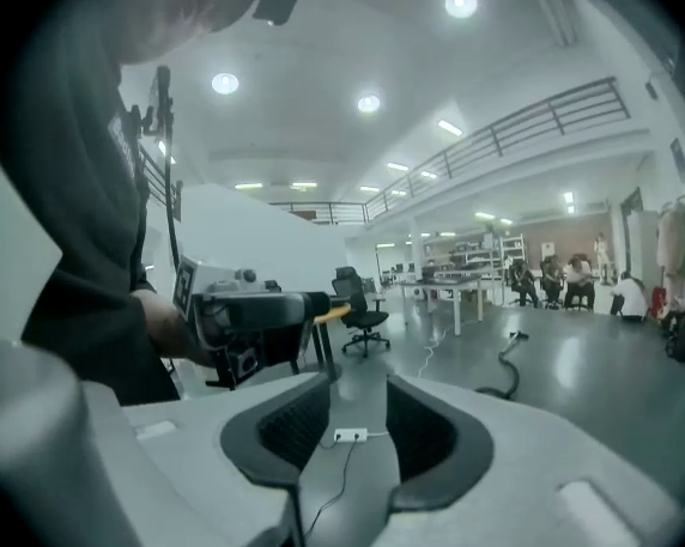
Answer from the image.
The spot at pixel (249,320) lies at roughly 0.16 metres from the camera.
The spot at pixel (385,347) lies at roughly 2.29 metres from the camera.
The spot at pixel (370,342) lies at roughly 2.52 metres from the camera.
